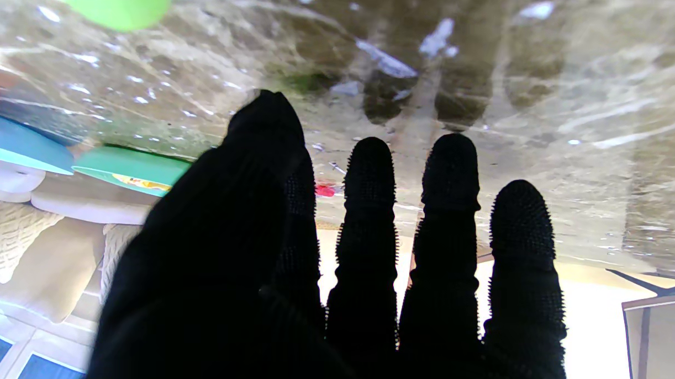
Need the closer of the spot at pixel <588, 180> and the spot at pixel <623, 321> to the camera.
The spot at pixel <588, 180>.
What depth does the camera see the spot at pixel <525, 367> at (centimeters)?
8.5 cm.
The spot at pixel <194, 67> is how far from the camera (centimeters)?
10.2 cm.
